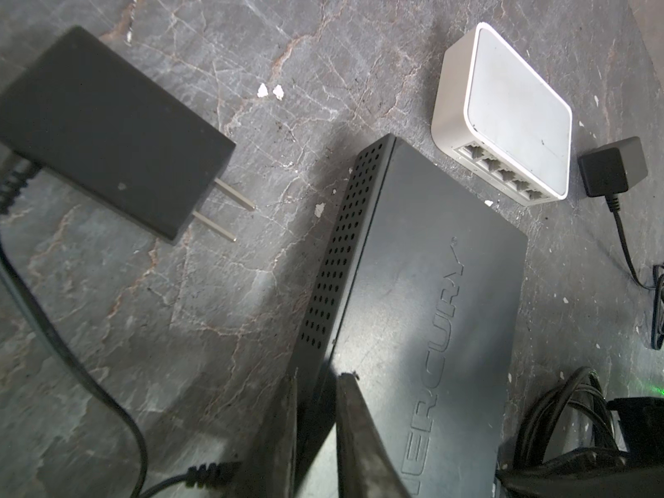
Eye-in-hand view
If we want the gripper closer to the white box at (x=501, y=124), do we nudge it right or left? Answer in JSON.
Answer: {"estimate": "right"}
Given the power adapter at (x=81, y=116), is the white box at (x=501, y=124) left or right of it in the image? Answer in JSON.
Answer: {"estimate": "right"}
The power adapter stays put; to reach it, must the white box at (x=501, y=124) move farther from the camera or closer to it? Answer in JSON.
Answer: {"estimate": "closer"}
